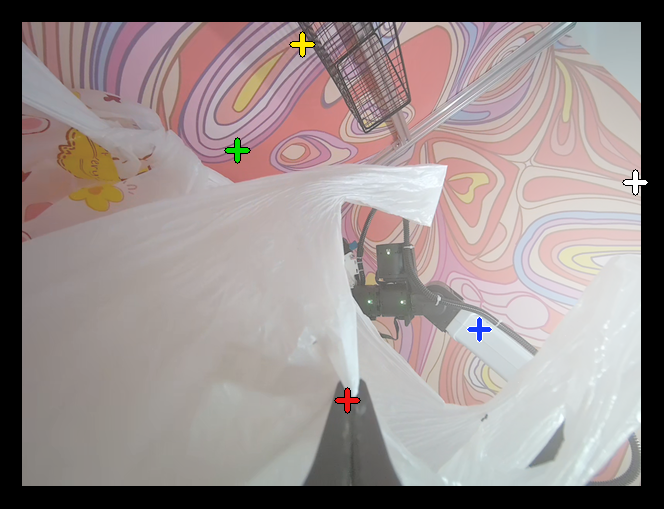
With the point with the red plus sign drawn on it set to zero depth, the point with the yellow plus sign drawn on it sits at 0.388 m.
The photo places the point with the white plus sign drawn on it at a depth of 0.568 m.
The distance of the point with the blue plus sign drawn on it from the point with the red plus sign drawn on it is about 0.417 m.
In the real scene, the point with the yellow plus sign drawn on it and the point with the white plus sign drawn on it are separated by 0.807 m, point to point.
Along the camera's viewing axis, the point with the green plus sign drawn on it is 0.610 m out.
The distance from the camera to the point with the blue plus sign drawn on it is 0.415 m.
